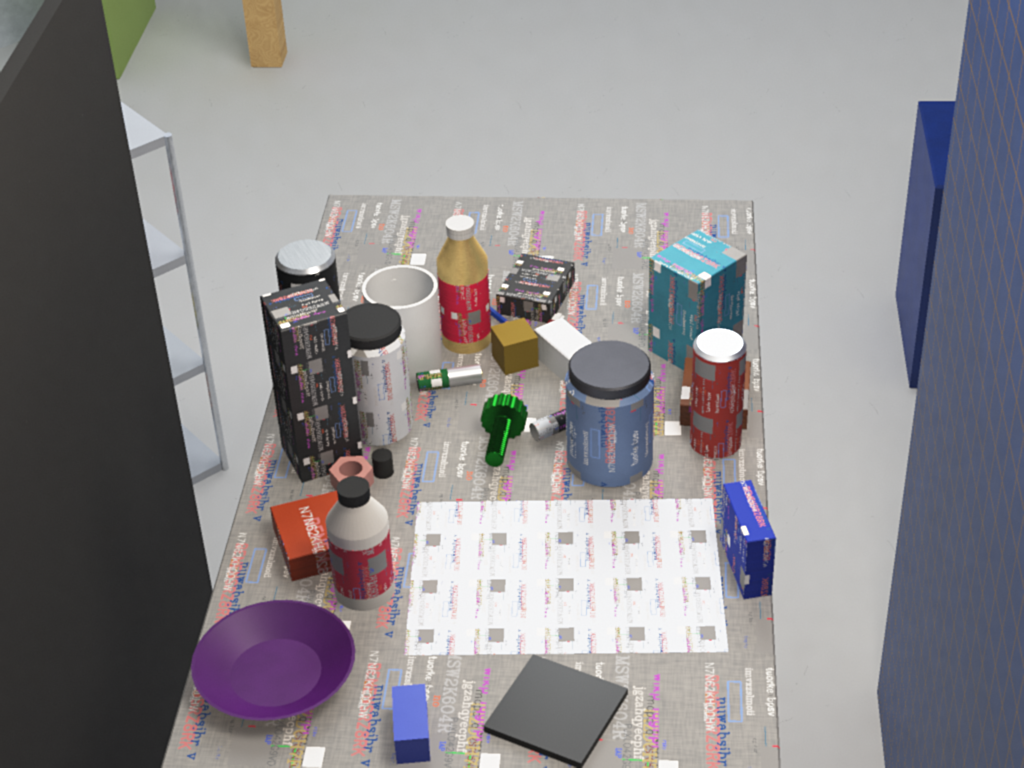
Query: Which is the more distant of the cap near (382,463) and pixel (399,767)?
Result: The cap near (382,463)
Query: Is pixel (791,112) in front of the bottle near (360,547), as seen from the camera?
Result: No
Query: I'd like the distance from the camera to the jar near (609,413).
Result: Around 1.78 m
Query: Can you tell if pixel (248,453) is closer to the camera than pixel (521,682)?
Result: No
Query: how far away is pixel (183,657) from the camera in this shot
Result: Around 2.62 m
